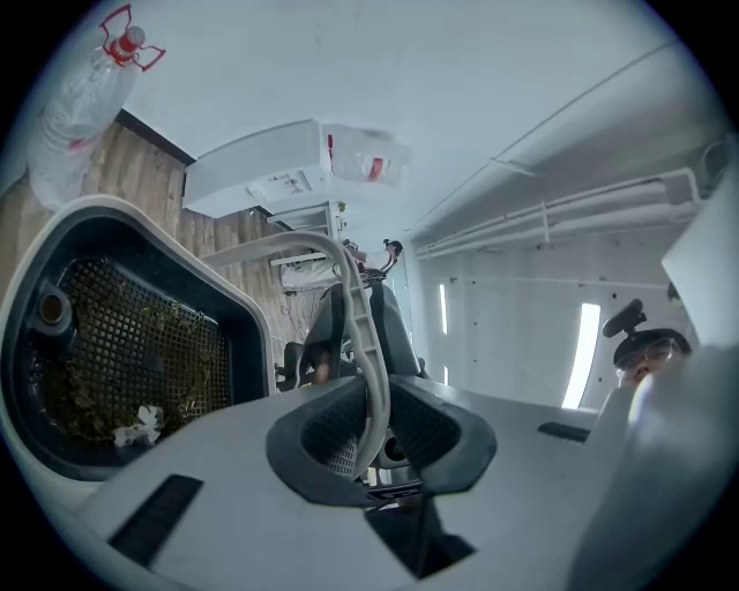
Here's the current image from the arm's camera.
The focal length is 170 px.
I need to know: is the point at (315,148) over 48 centimetres from the camera? Yes or no?
yes
What is the true 3D distance from the point at (325,197) to the point at (315,148)? A rough figure will do. Answer in a sentence.
I'd say 98 centimetres.
Camera distance of the point at (489,307)? A rough figure will do. Answer in a sentence.
It's 297 centimetres away.
Compute the depth of the point at (365,142) in camera coordinates. A rough figure will do. Answer in a sentence.
The point at (365,142) sits about 73 centimetres away.
From this vantage point, how far off is the point at (325,197)? A rough figure will do. Tell me briefly.
Looks like 155 centimetres.
Please determine how far apart the point at (525,214) and the point at (365,142) are. A rough figure will do. Answer in a sentence.
They're about 170 centimetres apart.
What distance separates the point at (270,305) from the camera? A rough figure will do. Tell me briefly.
Somewhere near 163 centimetres.
What is the Euclidean distance between the point at (270,305) and the point at (282,209)? A rough figure will do. Answer in a sentence.
I'd say 101 centimetres.
